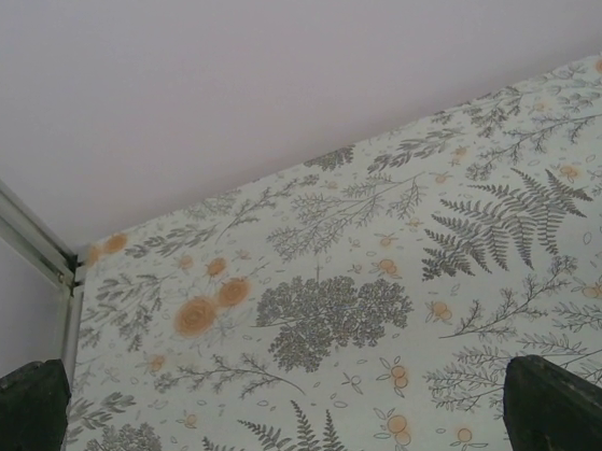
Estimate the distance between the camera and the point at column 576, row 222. 0.387 m
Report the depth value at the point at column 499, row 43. 0.494 m
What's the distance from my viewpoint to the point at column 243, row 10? 0.413 m
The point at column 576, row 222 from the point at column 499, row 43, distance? 0.217 m
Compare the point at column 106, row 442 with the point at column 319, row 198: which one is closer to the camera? the point at column 106, row 442
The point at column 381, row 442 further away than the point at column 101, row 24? no
